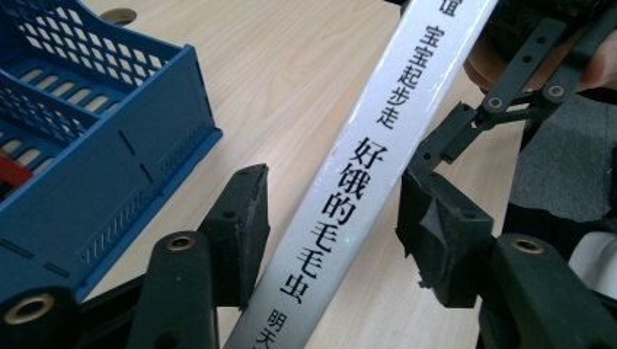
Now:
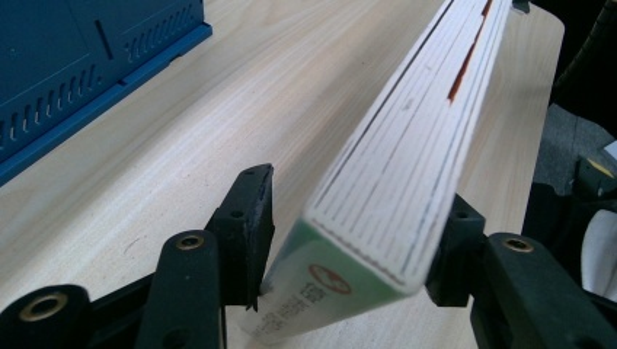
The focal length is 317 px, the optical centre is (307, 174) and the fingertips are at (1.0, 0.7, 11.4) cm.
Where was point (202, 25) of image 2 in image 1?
[214, 130]
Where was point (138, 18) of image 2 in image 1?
[168, 148]
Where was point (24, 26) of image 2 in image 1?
[99, 188]
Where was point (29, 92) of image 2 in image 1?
[104, 224]
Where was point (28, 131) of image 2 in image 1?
[104, 248]
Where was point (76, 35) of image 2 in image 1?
[129, 178]
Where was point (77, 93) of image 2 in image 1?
[132, 213]
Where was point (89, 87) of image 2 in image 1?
[140, 206]
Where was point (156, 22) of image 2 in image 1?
[180, 145]
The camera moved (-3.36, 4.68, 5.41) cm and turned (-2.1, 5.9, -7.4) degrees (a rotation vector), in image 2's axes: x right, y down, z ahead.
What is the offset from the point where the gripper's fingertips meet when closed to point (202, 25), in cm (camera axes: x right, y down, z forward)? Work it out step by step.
Same point in image 1: (214, 130)
Lens distortion: small
Without the rotation = (214, 130) rotated by (2.1, -5.9, 7.4) degrees = (184, 102)
Disparity in y = 102 - 25 = 77 px
Pixels from centre = 102 - 174 = -72 px
Depth = (focal length · move down - pixels from centre · move ahead) / disparity = (317 · 4.68 - (-72) · 5.41) / 77 = (1483.56 - (-389.52)) / 77 = 1873.08 / 77 = 24.3 cm
Right of the camera = (x - centre x) · depth / focal length = (202 - 307) · 24.3 / 317 = -8.0 cm
Down from the camera = (y - centre y) · depth / focal length = (25 - 174) · 24.3 / 317 = -11.4 cm
Offset = (right, down, depth) - fingertips = (-8.0, -11.4, 24.3) - (1.0, 0.7, 11.4) = (-9.0, -12.1, 12.9) cm
Between the fingers? no
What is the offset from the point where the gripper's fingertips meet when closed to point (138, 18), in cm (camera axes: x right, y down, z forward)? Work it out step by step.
Same point in image 1: (168, 148)
Lens distortion: small
Without the rotation = (168, 148) rotated by (2.1, -5.9, 7.4) degrees = (132, 114)
Disparity in y = 114 - 18 = 96 px
Pixels from centre = 114 - 174 = -60 px
Depth = (focal length · move down - pixels from centre · move ahead) / disparity = (317 · 4.68 - (-60) · 5.41) / 96 = (1483.56 - (-324.6)) / 96 = 1808.16 / 96 = 18.8 cm
Right of the camera ≈ -10.1 cm
Down from the camera ≈ -9.4 cm
Offset = (right, down, depth) - fingertips = (-10.1, -9.4, 18.8) - (1.0, 0.7, 11.4) = (-11.1, -10.1, 7.4) cm
Between the fingers? no
